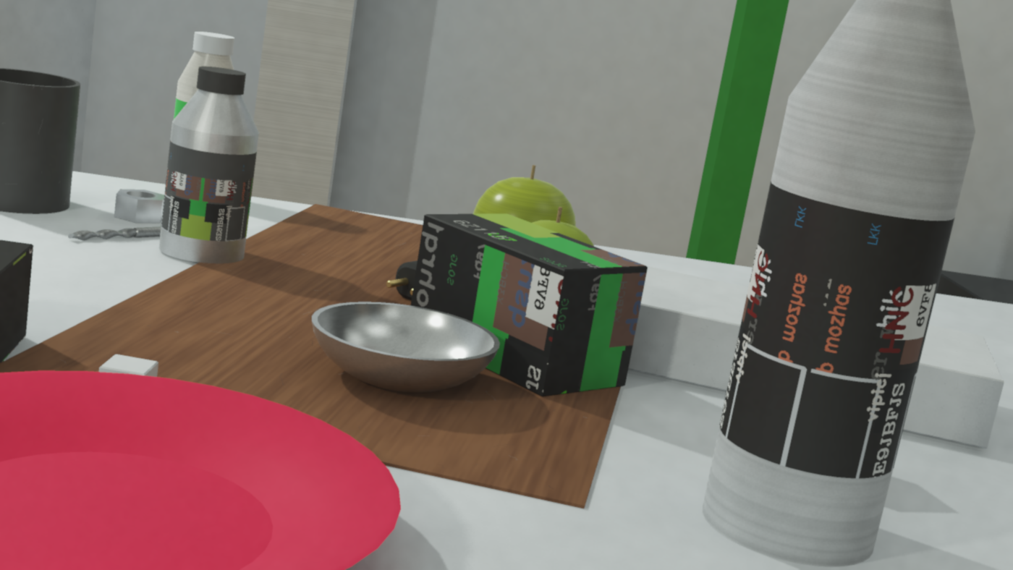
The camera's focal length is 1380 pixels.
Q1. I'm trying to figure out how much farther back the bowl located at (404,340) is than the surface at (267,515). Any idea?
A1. 22.9 cm.

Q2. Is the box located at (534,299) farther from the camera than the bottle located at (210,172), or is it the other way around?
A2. The bottle.

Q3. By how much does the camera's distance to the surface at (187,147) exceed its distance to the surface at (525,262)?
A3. 13.5 cm.

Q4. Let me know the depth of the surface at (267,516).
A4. 52.7 cm.

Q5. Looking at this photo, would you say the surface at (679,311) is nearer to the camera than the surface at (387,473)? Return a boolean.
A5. False

